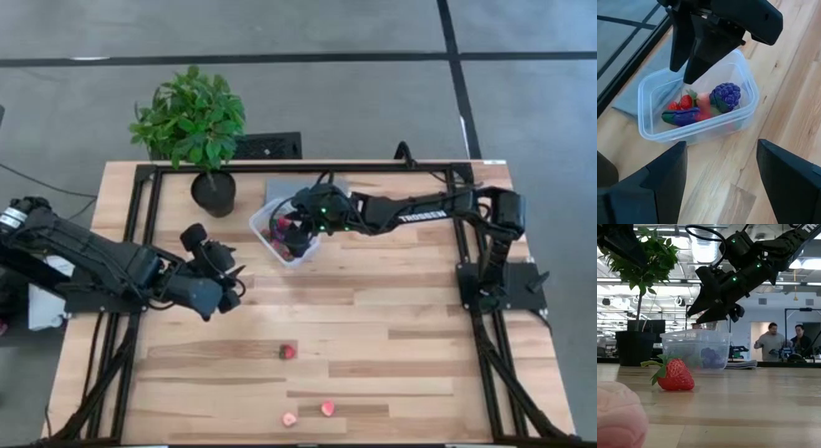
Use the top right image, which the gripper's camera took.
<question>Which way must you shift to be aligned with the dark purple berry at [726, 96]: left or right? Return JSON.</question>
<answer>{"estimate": "right"}</answer>
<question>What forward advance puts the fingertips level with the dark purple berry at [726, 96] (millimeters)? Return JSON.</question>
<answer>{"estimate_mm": 217}</answer>
